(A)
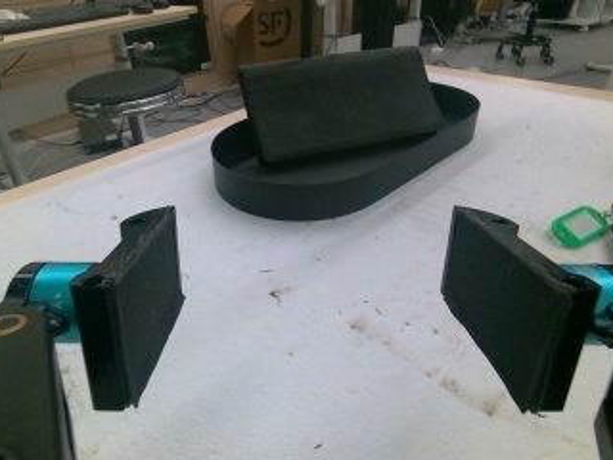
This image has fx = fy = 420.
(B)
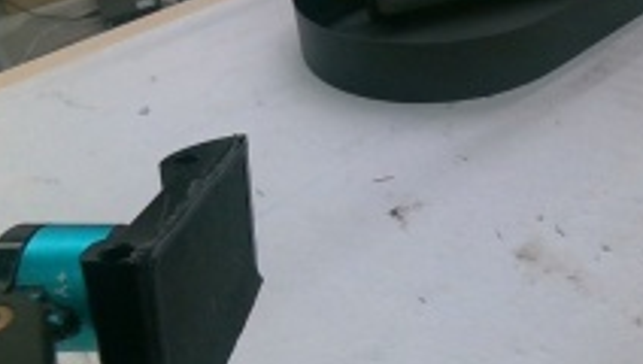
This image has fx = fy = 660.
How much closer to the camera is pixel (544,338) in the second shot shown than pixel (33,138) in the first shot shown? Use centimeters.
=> 179.2cm
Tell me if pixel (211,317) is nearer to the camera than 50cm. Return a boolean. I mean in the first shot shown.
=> true
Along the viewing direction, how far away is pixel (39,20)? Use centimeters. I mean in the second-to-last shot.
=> 125.1cm
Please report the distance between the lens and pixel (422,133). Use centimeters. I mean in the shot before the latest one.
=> 41.2cm
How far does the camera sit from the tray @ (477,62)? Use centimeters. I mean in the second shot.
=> 28.6cm
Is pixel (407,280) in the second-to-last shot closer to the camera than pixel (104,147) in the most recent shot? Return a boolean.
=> true
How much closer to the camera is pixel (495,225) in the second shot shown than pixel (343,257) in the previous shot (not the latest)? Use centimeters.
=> 4.2cm
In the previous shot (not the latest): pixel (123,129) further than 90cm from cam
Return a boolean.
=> true
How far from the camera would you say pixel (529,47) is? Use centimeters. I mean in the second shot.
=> 28.7cm
